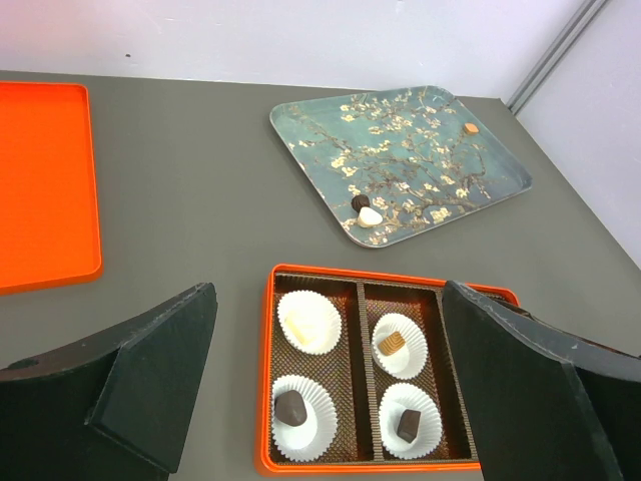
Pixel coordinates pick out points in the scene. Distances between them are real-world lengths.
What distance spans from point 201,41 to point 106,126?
0.666 feet

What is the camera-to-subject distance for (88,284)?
410mm

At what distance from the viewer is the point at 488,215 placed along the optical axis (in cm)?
66.8

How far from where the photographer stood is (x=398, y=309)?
1.618ft

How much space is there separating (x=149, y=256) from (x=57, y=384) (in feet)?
1.361

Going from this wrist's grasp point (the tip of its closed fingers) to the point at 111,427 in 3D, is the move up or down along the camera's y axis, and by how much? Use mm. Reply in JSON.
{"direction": "down", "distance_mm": 19}

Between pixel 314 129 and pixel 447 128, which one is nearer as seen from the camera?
pixel 314 129

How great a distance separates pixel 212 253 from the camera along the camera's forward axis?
0.473 m

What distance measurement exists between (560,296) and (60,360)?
0.678 metres

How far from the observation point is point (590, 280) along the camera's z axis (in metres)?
0.649

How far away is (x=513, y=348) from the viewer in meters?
0.091

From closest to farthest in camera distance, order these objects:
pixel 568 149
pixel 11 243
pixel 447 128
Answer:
pixel 11 243
pixel 447 128
pixel 568 149

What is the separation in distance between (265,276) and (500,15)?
2.248ft

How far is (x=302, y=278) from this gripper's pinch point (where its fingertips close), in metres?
0.296

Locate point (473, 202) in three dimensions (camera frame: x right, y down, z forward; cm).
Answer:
(25.4, -6.6, 67.3)

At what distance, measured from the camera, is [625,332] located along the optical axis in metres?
0.602

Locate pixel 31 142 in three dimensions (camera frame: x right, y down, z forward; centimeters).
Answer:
(-37.3, -12.5, 49.1)

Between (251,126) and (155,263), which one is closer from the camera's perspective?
(155,263)

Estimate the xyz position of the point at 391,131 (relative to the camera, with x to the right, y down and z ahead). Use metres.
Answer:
(0.121, -0.202, 0.723)

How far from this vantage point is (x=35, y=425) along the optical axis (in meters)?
0.060

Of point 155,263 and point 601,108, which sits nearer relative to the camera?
point 155,263

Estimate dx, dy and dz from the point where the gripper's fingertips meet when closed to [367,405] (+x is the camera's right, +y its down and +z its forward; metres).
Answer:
(0.040, 0.143, 0.235)

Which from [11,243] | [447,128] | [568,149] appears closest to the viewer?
[11,243]

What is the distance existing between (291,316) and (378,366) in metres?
0.112

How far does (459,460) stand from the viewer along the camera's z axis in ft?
1.200

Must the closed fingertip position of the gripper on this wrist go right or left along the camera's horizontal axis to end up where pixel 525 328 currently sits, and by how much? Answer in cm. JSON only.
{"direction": "right", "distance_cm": 4.8}

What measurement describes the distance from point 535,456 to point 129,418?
0.291 ft
